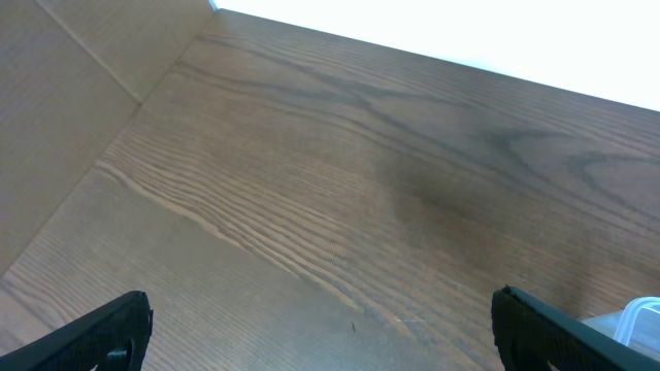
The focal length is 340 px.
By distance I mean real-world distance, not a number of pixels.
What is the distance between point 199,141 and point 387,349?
37.1 cm

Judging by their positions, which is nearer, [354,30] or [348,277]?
[348,277]

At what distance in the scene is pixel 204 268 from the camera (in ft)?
1.33

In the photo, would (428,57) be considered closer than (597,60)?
No

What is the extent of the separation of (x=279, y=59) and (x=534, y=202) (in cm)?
40.9

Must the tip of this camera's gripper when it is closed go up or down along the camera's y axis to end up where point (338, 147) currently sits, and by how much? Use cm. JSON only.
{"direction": "up", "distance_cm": 8.4}

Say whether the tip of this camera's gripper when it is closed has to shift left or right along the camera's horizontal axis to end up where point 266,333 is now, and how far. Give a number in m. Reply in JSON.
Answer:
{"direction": "left", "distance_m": 0.070}

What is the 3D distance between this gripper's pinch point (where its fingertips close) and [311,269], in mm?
294

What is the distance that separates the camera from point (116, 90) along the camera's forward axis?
0.49 m

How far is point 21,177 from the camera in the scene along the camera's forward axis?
427mm

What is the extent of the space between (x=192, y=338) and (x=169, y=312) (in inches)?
1.73

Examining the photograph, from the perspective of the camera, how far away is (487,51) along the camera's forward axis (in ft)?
1.41

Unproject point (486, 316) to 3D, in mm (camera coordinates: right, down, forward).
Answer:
(154, 131, 333)

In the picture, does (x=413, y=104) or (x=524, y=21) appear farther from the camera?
(x=413, y=104)

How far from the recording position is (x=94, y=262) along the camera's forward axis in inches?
17.13

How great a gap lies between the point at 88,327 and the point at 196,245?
37.1cm

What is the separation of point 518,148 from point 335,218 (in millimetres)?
235

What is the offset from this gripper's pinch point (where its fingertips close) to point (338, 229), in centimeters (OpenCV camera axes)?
(0.9, 1.7, 30.2)

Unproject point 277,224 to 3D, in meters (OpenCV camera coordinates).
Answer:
(-0.067, 0.047, 0.413)

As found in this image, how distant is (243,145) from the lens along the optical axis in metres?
0.47

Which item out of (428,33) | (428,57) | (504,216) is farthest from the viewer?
(428,57)

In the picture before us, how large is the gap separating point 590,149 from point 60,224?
69.7 centimetres

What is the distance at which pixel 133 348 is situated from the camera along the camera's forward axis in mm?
86

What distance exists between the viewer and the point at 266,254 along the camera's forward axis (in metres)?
0.40

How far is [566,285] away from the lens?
331 mm

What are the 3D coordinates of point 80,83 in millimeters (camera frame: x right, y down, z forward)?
(-341, -139, 450)

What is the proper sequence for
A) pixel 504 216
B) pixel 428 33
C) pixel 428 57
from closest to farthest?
1. pixel 504 216
2. pixel 428 33
3. pixel 428 57
